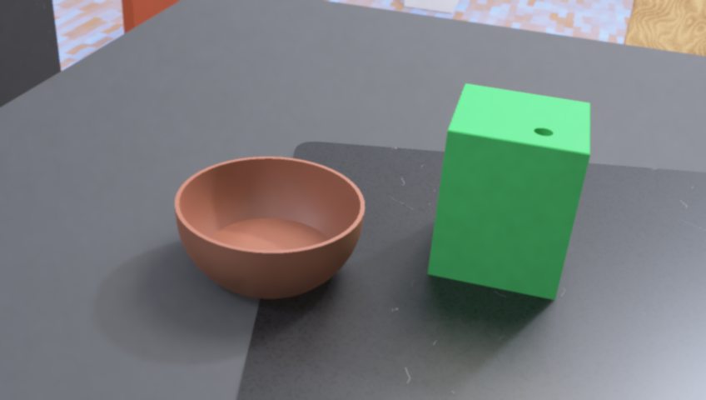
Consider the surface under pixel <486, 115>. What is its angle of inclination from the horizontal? 0 degrees
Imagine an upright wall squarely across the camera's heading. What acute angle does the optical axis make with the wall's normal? 30 degrees
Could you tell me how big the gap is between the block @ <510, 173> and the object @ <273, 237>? 0.033 m
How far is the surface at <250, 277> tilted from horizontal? 75 degrees
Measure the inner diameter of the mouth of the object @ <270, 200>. 0.082 m
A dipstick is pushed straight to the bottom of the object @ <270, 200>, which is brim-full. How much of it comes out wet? 0.029 m
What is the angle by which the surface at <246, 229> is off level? 0 degrees
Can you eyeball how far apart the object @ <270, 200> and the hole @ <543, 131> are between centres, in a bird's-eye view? 0.119 m
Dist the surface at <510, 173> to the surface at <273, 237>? 0.121 m
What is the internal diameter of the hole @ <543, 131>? 0.009 m
